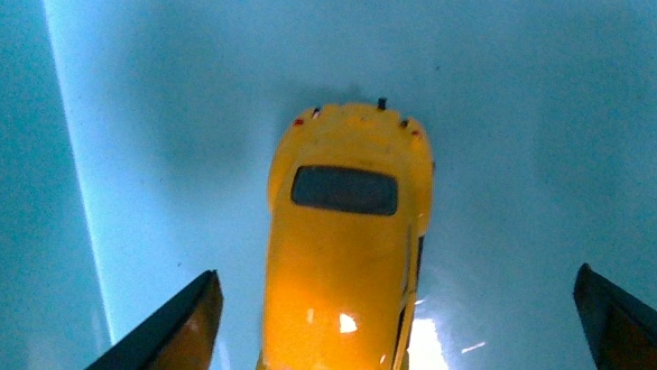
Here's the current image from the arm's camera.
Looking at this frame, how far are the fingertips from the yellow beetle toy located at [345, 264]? 1.1 centimetres
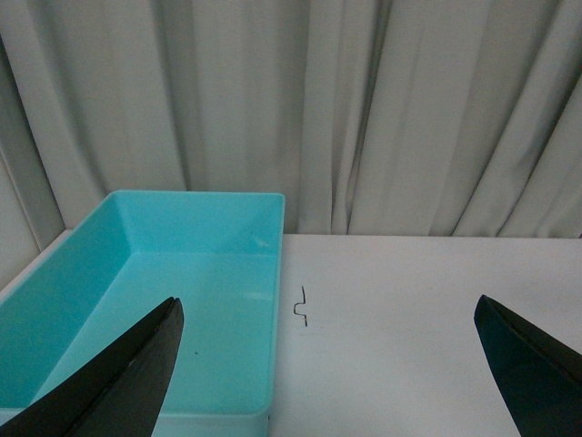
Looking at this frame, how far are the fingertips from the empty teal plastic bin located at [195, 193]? 43.1 centimetres
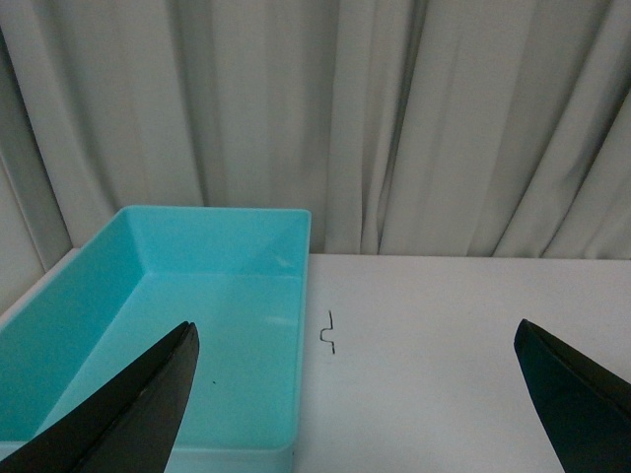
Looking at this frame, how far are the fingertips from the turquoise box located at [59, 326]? 38.3 centimetres
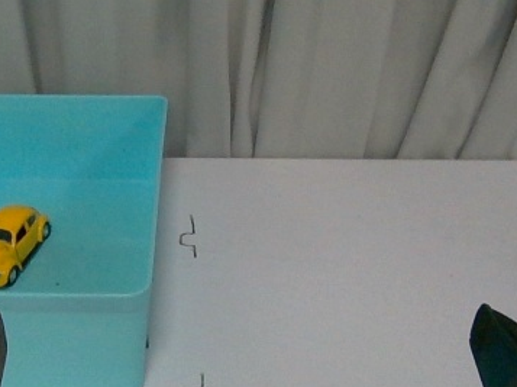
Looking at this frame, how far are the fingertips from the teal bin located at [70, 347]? 27.7 centimetres
